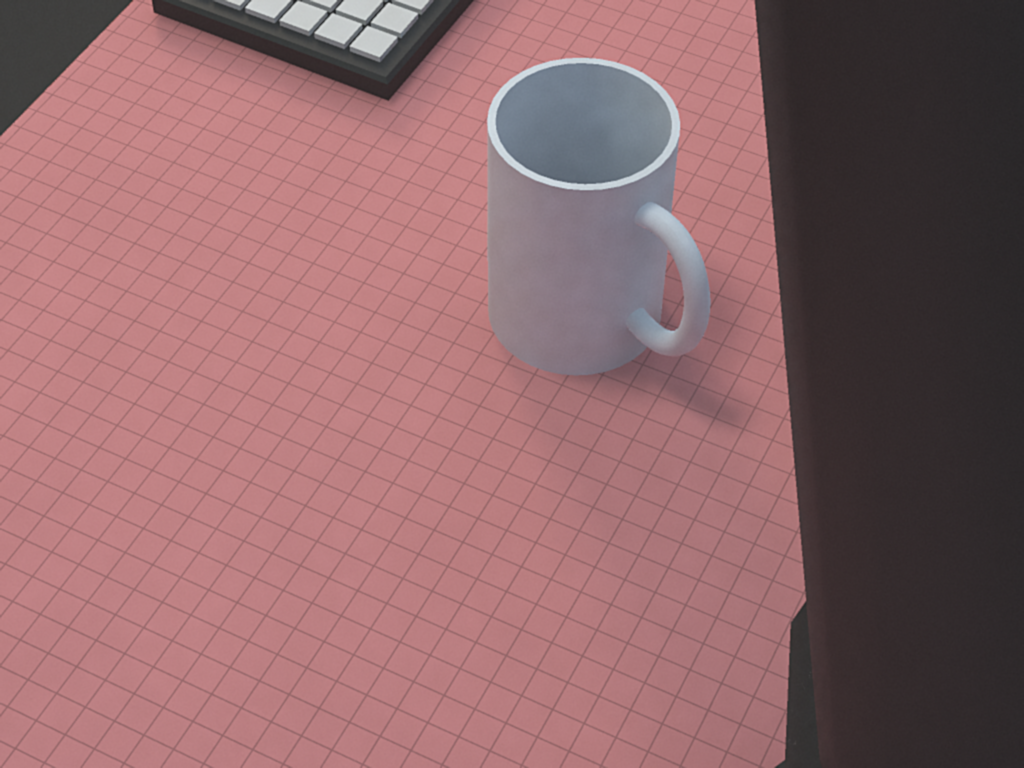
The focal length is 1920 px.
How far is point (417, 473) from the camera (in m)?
0.748
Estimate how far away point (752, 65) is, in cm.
90.1
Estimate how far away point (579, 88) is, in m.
0.753
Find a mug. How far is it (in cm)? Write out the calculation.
Pixel: (586, 237)
Edge pixels: (597, 59), (599, 372)
Size in pixels = √((599 − 597)² + (372 − 59)²) = 313 px
Actual size ≈ 12.6 cm
Distance from the camera = focal length × actual size / size in pixels = 1920 × 12.6 / 313 = 77.3 cm
